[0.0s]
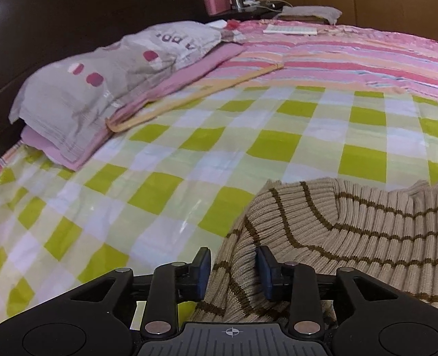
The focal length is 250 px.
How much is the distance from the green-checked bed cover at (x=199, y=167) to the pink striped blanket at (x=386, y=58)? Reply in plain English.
The straight-line distance between the green-checked bed cover at (x=199, y=167) and the pink striped blanket at (x=386, y=58) is 588 millimetres.
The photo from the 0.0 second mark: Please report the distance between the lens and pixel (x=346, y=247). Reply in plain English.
The camera sees pixel (x=346, y=247) at a depth of 134 millimetres.
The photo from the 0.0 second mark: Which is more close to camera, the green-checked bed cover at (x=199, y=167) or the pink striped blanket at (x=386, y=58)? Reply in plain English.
Weighing the green-checked bed cover at (x=199, y=167) against the pink striped blanket at (x=386, y=58) for camera distance, the nearer is the green-checked bed cover.
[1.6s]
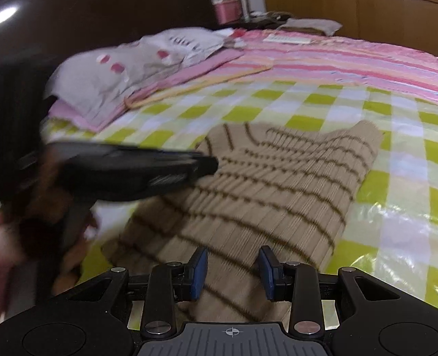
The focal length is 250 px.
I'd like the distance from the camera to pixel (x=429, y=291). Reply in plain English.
The distance from the camera to pixel (x=429, y=291) comes out to 145 millimetres.
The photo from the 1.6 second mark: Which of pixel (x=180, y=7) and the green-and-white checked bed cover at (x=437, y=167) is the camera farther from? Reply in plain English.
Of the pair pixel (x=180, y=7) and the green-and-white checked bed cover at (x=437, y=167), the one farther out is pixel (x=180, y=7).
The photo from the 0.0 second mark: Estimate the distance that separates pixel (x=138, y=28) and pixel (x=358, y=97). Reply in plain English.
The vector from pixel (x=138, y=28) to pixel (x=358, y=97) has a length of 876 millimetres.
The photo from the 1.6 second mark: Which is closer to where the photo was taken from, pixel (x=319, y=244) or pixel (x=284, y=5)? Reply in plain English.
Of pixel (x=319, y=244) and pixel (x=284, y=5), the shallower in depth is pixel (x=319, y=244).
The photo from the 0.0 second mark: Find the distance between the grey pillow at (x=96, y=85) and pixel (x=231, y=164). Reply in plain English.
Straight-line distance, the grey pillow at (x=96, y=85) to pixel (x=231, y=164): 342 millimetres.
